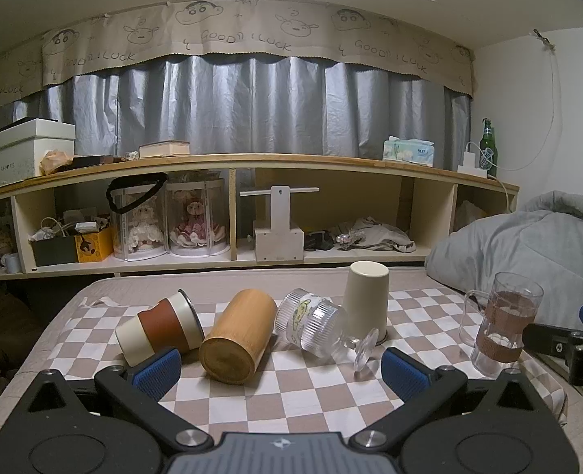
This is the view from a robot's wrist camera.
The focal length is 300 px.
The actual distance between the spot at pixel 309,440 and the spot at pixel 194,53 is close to 1.127 metres.
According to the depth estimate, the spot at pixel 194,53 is 0.881 metres from the camera.
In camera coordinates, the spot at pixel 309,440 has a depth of 0.055 metres.
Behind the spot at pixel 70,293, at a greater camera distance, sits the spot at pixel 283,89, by 0.246 metres.
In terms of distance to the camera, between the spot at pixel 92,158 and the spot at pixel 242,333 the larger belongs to the spot at pixel 92,158.
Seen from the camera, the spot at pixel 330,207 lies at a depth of 1.057 metres.
